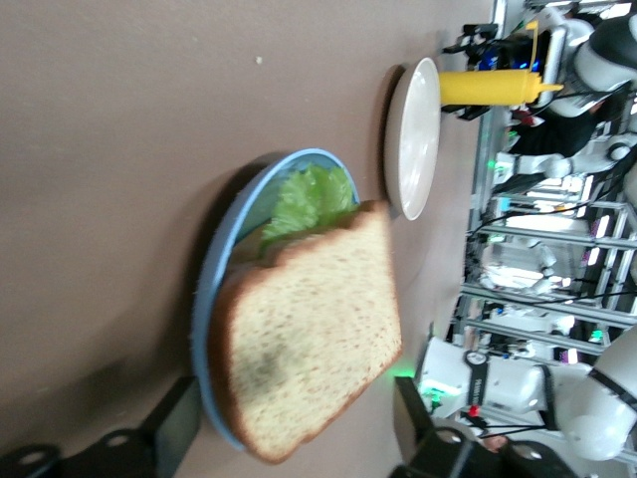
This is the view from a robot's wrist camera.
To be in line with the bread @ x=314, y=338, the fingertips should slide 6 mm to the right.
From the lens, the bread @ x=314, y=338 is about 215 mm away.
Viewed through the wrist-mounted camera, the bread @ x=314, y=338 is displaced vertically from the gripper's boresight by 5 mm up.
